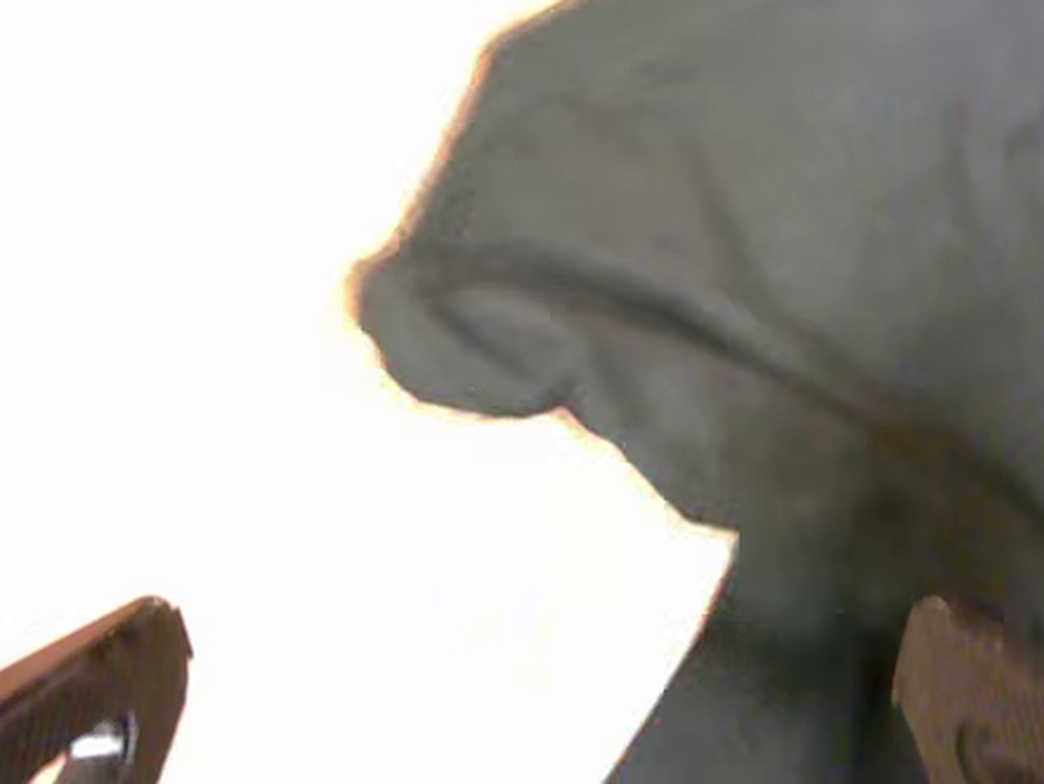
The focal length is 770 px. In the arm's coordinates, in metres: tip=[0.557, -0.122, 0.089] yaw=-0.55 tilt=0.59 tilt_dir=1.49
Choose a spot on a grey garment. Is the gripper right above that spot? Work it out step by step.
Grey garment: at (863, 204)
Where the gripper would land: (658, 538)
Offset right in the picture: about 0.048 m
Offset up in the picture: about 0.076 m
Picture right, in the arm's axes = (cos(yaw), sin(yaw)) = (cos(-0.55), sin(-0.55)) = (0.853, -0.523)
Picture up, in the arm's axes = (-sin(yaw), cos(yaw)) = (0.523, 0.853)
Move = offset right * picture right + offset up * picture up = 0.048 * (0.853, -0.523) + 0.076 * (0.523, 0.853) = (0.081, 0.040) m
Goal = tip + move = (0.557, -0.122) + (0.081, 0.040) = (0.638, -0.082) m
Distance to move = sqrt(0.081^2 + 0.040^2) = 0.090 m
Lined up (within 0.02 m)? 0.090 >= 0.02, so no
